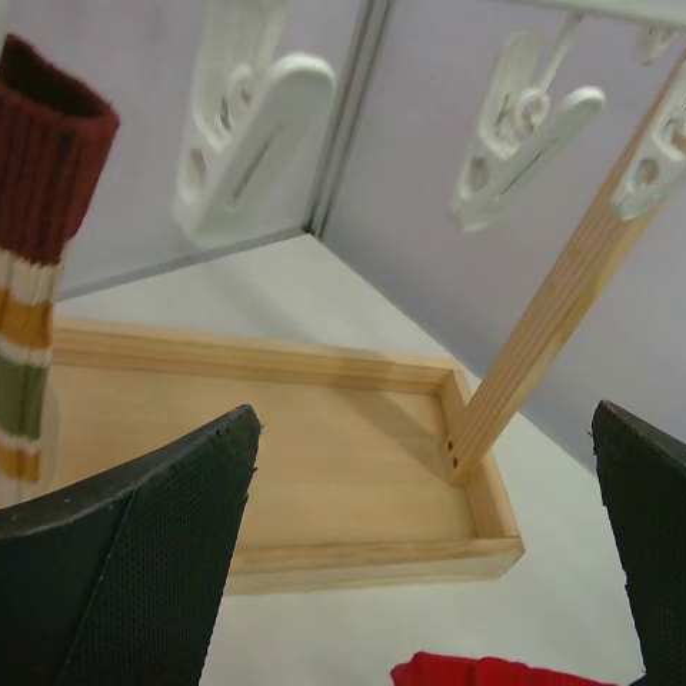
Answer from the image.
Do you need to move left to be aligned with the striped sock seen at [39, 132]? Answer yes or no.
yes
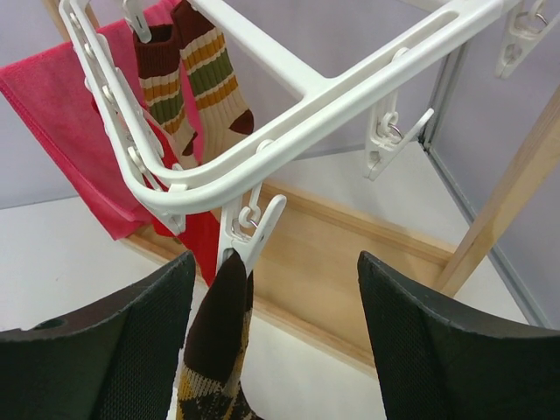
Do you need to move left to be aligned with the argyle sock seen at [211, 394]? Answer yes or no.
yes
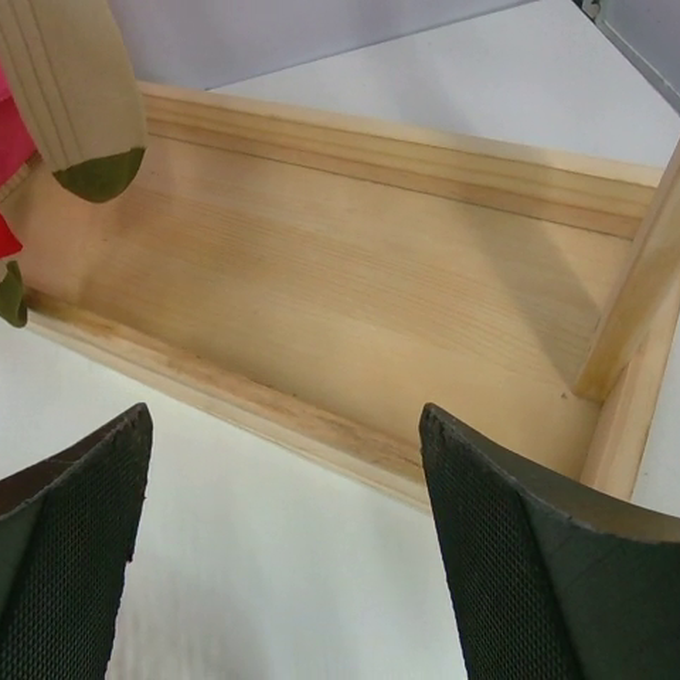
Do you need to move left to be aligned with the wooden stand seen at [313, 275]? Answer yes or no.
no
